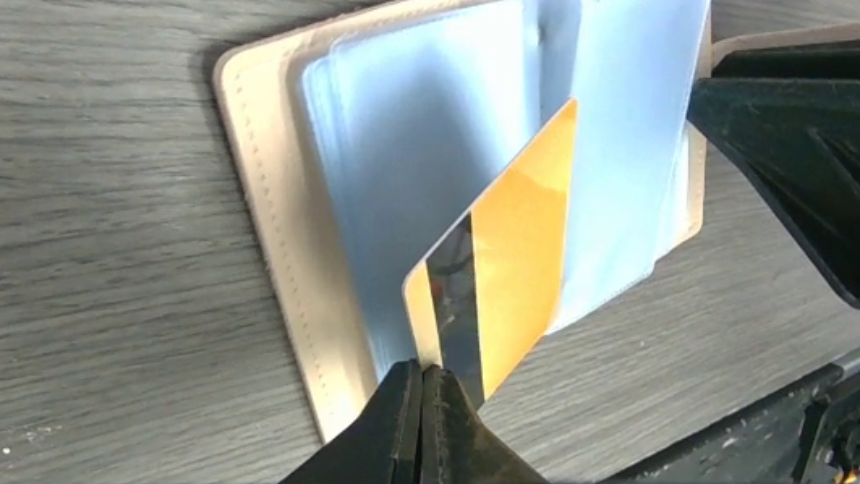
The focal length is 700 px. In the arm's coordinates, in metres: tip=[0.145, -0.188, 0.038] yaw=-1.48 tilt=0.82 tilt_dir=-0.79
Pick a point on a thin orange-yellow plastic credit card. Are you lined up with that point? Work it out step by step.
Thin orange-yellow plastic credit card: pixel (519, 251)
Where the gripper would land, going straight down: (347, 338)
Gap right in the image ≈ 0.029 m
Gap up in the image ≈ 0.023 m
Image right, in the arm's axes = (cos(yaw), sin(yaw)) = (cos(-1.48), sin(-1.48)) = (0.091, -0.996)
Image up, in the arm's axes = (-sin(yaw), cos(yaw)) = (0.996, 0.091)
Move = gap right × image right + gap up × image up = 0.029 × (0.091, -0.996) + 0.023 × (0.996, 0.091) = (0.026, -0.027) m
Goal = tip + move = (0.145, -0.188) + (0.026, -0.027) = (0.171, -0.215) m
Distance to move = √(0.026² + (-0.027)²) = 0.037 m
Lined up (within 0.02 m)? 0.037 ≥ 0.02, so no
